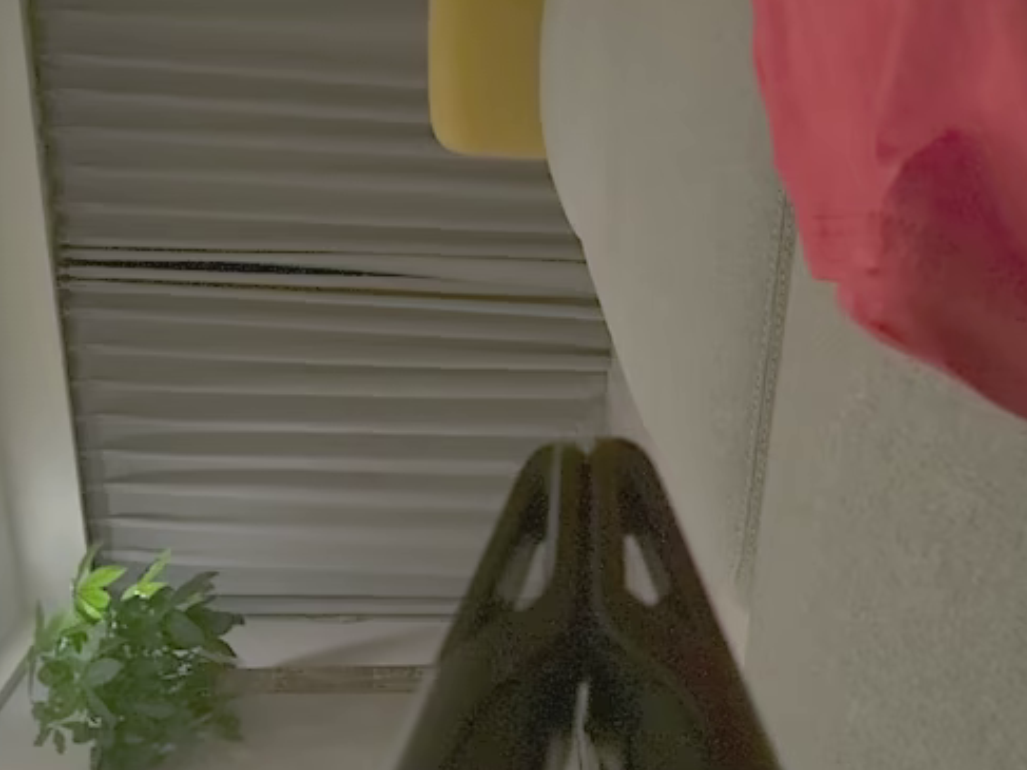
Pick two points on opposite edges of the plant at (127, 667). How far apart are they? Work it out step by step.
True span ≈ 67.7 cm
Endpoints: (38, 731), (214, 607)
Span in the image = √((214 - 38)² + (731 - 607)²) = 215 px
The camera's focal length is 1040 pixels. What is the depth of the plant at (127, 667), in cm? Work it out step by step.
Distance = focal length · true span / span in the image = 1040 · 67.7 / 215 = 327.5 cm
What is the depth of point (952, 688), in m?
0.240
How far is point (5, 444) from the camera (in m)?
3.947
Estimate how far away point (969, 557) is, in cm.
23.5
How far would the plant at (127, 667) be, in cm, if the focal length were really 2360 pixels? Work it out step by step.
Distance = focal length · true span / span in the image = 2360 · 67.7 / 215 = 743.1 cm
